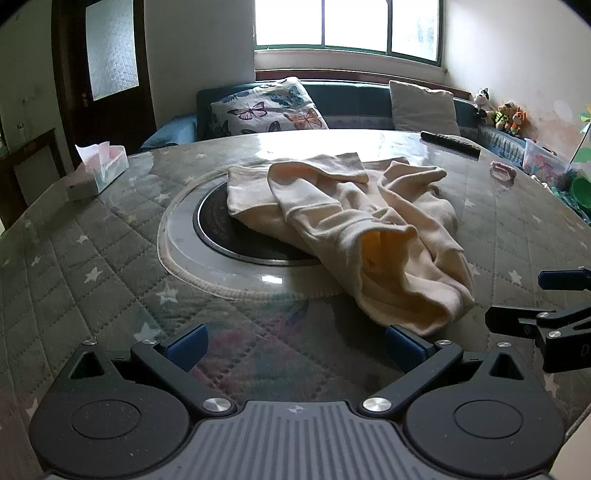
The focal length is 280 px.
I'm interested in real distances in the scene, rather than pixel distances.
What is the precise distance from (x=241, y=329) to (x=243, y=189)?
0.221m

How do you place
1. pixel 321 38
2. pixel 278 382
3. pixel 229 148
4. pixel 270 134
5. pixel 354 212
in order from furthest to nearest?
pixel 321 38, pixel 270 134, pixel 229 148, pixel 354 212, pixel 278 382

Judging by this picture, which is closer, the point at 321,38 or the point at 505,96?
the point at 505,96

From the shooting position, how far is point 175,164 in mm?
459

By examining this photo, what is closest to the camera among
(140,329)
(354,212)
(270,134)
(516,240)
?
(140,329)

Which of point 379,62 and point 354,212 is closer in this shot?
point 354,212

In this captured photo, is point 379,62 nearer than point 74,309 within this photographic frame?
No

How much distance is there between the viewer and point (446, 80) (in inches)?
88.54

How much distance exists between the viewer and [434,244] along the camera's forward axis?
0.205m

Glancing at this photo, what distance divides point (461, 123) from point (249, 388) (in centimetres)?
250.6

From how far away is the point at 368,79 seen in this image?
200.5cm

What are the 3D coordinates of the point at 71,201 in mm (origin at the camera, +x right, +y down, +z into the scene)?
(-427, -112, 380)

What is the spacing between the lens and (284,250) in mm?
262

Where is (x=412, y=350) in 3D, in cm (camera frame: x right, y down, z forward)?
(5.1, 4.0, 11.1)

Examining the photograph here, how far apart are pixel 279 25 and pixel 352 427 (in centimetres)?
291.0

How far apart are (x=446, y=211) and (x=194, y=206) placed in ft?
0.993

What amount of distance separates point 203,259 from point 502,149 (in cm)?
239.5

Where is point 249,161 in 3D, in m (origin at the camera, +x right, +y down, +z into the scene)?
(-0.083, -0.171, 0.451)

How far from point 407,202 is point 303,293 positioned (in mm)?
136

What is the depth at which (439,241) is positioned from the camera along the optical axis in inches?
7.94

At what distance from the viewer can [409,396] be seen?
0.063 meters

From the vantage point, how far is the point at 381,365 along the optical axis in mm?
168

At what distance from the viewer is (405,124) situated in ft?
5.725
